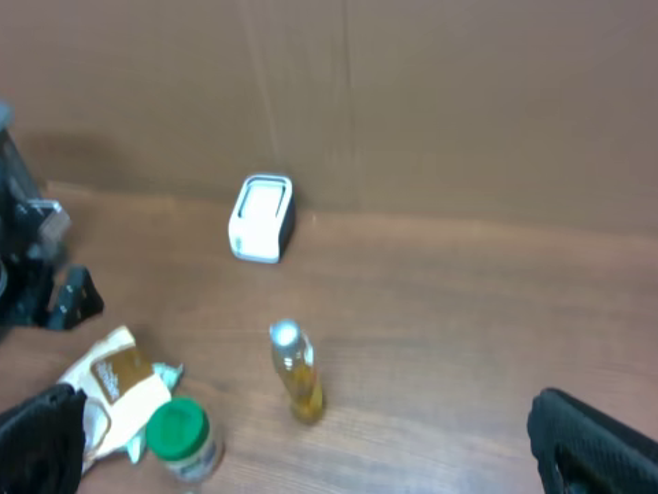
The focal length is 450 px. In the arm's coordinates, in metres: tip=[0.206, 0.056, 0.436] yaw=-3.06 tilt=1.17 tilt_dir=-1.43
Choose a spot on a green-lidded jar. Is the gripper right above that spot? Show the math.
Green-lidded jar: pixel (183, 438)
Going straight down, the gripper lands: below the image
Offset right in the image ≈ -0.193 m
Offset up in the image ≈ 0.126 m
Image right, in the arm's axes = (cos(yaw), sin(yaw)) = (cos(-3.06), sin(-3.06)) = (-0.997, -0.082)
Image up, in the arm's axes = (-sin(yaw), cos(yaw)) = (0.082, -0.997)
Move = offset right × image right + offset up × image up = -0.193 × (-0.997, -0.082) + 0.126 × (0.082, -0.997) = (0.203, -0.110) m
Target = tip + move = (0.206, 0.056) + (0.203, -0.110) = (0.409, -0.054) m
Distance to move = √(0.203² + (-0.110)²) = 0.231 m
Lined up (within 0.02 m)? 0.231 ≥ 0.02, so no
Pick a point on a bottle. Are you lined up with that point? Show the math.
Bottle: pixel (292, 349)
Going straight down, the gripper lands: below the image
Offset right in the image ≈ -0.067 m
Offset up in the image ≈ 0.189 m
Image right, in the arm's axes = (cos(yaw), sin(yaw)) = (cos(-3.06), sin(-3.06)) = (-0.997, -0.082)
Image up, in the arm's axes = (-sin(yaw), cos(yaw)) = (0.082, -0.997)
Move = offset right × image right + offset up × image up = -0.067 × (-0.997, -0.082) + 0.189 × (0.082, -0.997) = (0.082, -0.183) m
Target = tip + move = (0.206, 0.056) + (0.082, -0.183) = (0.288, -0.127) m
Distance to move = √(0.082² + (-0.183)²) = 0.201 m
Lined up (within 0.02 m)? 0.201 ≥ 0.02, so no
